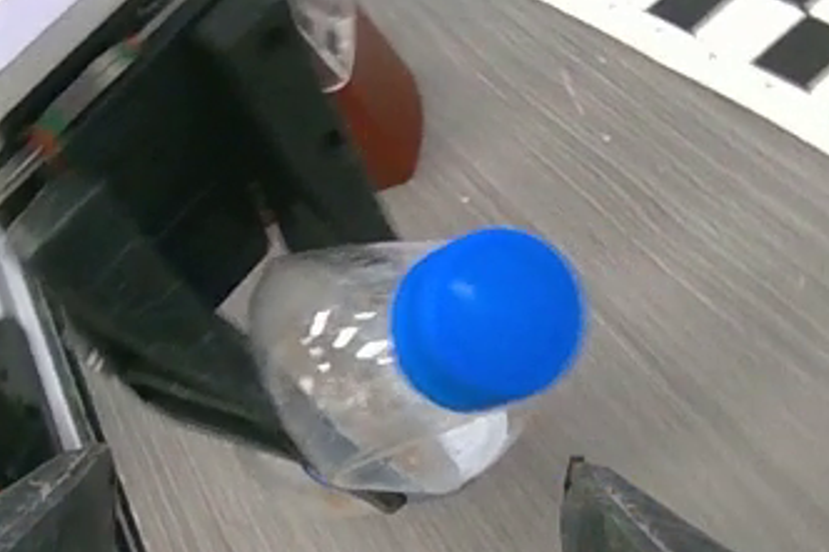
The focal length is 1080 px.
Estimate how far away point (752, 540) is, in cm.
37.5
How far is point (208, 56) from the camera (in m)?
0.23
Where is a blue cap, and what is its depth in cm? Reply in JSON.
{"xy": [490, 293], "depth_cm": 17.4}
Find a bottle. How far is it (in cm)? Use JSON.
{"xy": [415, 335], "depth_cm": 18.0}
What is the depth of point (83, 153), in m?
0.23
